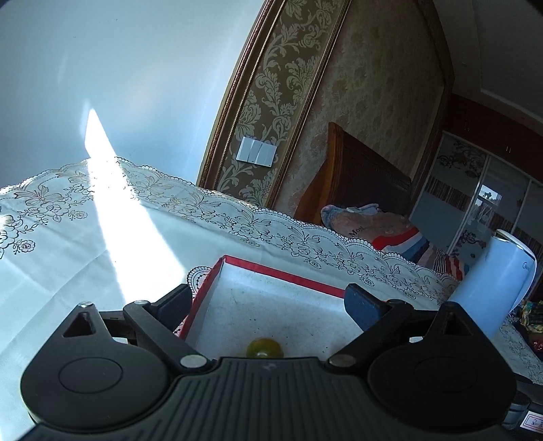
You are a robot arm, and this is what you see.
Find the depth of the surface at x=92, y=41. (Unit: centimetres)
43 cm
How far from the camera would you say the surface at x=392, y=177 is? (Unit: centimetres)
191 cm
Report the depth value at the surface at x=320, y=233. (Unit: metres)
0.60 m
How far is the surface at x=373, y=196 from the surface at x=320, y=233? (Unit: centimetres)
124 cm
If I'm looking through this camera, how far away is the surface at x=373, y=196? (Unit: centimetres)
166 cm
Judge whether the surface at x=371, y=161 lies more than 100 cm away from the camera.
yes
